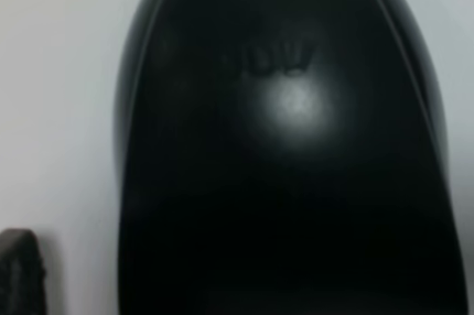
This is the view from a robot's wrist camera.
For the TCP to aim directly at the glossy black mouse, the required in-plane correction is 0.3 cm to the left and 2.0 cm up.
